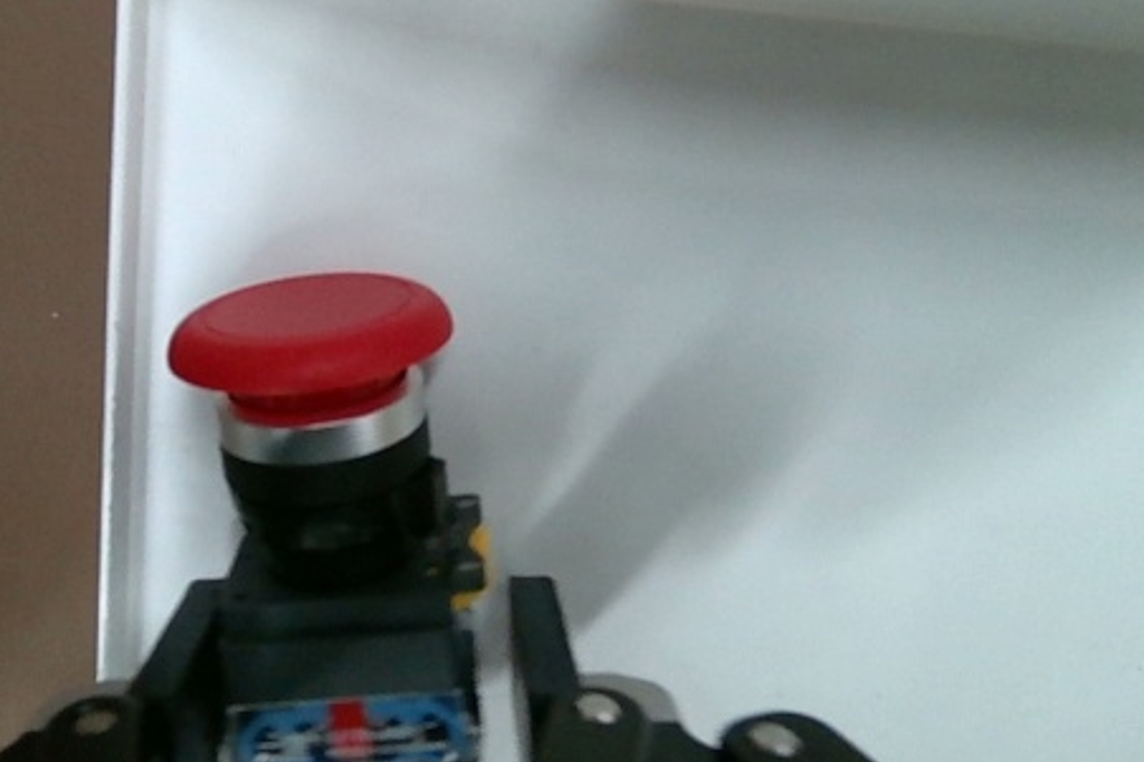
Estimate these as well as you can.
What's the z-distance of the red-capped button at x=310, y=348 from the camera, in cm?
About 12.7 cm

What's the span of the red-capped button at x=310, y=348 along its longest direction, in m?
About 0.038 m

